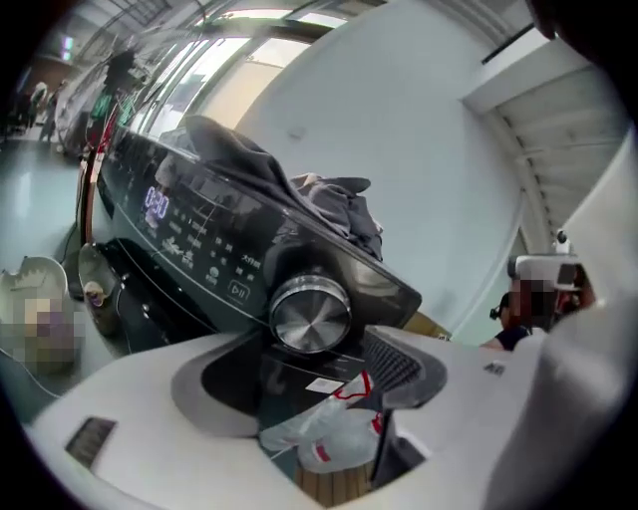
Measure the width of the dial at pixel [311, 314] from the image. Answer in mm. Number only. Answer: 60
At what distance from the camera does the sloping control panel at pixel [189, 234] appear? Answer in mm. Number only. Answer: 104
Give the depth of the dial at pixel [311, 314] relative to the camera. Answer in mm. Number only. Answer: 102
